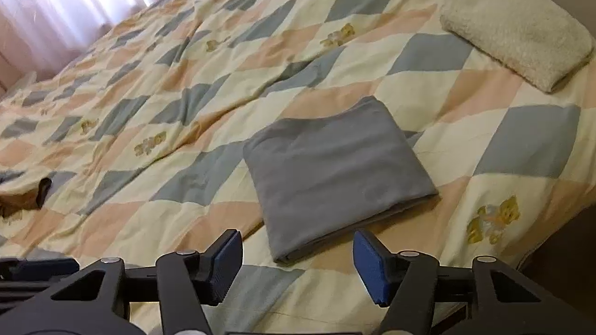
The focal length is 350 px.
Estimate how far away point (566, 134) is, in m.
0.393
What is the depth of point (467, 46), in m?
0.595
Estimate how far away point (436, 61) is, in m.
0.588
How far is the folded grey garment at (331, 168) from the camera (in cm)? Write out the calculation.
Real size ≈ 21.8 cm
Edge pixels: (259, 203), (404, 134)
Size in the image = √((404 − 259)² + (203 − 134)²) = 161 px
Distance from the camera = focal length × real size ÷ size in the image = 350 × 21.8 ÷ 161 = 47.4 cm
